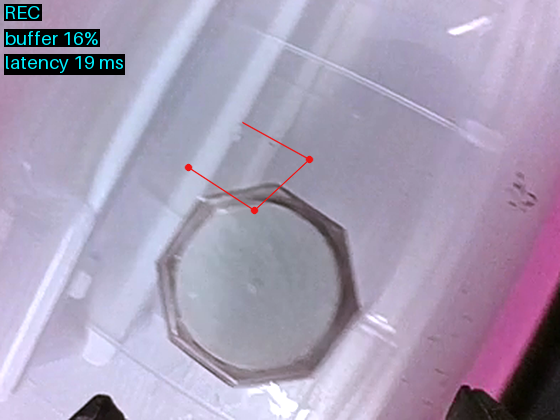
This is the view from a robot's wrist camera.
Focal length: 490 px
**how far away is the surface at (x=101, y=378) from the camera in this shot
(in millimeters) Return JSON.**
{"value_mm": 272}

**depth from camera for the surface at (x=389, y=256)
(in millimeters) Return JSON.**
{"value_mm": 246}

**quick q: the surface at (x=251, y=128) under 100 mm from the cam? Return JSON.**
{"value": false}

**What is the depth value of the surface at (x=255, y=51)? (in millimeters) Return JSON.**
{"value_mm": 271}

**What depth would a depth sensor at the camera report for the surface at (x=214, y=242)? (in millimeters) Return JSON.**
{"value_mm": 158}

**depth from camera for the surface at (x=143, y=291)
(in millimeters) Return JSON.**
{"value_mm": 271}

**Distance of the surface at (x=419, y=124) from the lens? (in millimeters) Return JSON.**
{"value_mm": 248}

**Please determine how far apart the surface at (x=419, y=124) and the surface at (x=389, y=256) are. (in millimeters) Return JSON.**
{"value_mm": 71}

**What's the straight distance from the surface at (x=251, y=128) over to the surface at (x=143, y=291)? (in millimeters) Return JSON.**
{"value_mm": 111}

